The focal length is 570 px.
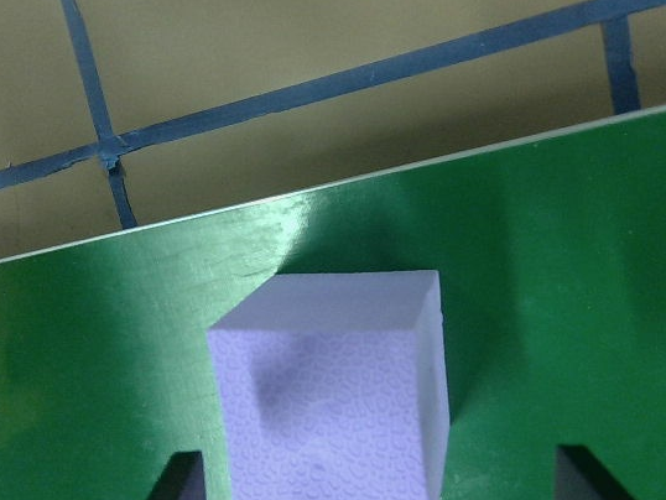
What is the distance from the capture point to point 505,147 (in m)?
0.183

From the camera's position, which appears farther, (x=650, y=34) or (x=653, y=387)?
(x=650, y=34)

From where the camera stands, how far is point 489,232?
0.190 meters

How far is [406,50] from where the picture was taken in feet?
0.825

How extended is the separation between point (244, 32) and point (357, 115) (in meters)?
0.066

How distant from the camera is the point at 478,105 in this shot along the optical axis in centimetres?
24.8

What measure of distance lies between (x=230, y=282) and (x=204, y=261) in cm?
1.3

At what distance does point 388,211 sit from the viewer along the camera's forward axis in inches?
7.75

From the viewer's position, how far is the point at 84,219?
312mm

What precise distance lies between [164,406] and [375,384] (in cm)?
12.0

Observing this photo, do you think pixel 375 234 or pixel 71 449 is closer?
pixel 375 234

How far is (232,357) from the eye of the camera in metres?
0.167

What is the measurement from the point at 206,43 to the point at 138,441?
0.605ft

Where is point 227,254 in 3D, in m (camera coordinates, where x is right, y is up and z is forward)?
(-0.040, -0.002, 0.217)

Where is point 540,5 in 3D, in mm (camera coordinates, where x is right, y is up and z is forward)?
(85, 100, 235)

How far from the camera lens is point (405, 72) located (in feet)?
0.832

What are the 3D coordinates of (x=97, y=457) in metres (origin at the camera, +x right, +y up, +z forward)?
(-0.104, -0.091, 0.252)

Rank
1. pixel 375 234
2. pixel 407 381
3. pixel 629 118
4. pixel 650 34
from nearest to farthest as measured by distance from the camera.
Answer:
pixel 407 381 → pixel 629 118 → pixel 375 234 → pixel 650 34

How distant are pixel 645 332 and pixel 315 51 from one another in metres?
0.178

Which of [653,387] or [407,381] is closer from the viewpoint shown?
[407,381]

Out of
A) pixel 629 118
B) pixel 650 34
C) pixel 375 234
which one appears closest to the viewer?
pixel 629 118

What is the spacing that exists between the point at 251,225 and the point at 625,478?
15.6 cm

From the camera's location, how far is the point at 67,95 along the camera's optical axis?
0.300 m
